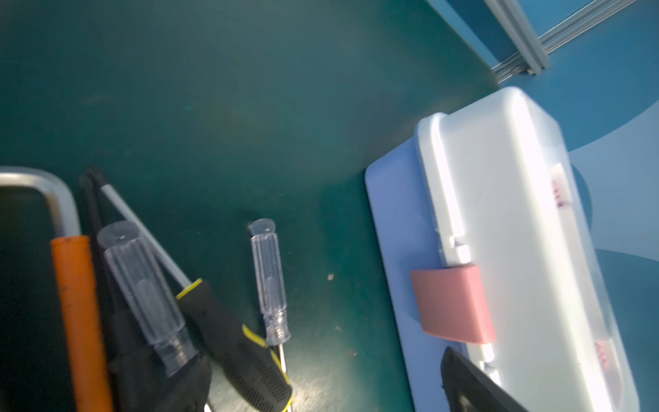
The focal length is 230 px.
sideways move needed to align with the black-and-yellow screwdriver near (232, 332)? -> left by 0.049 m
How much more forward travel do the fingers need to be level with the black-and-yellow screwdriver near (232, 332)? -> 0.024 m
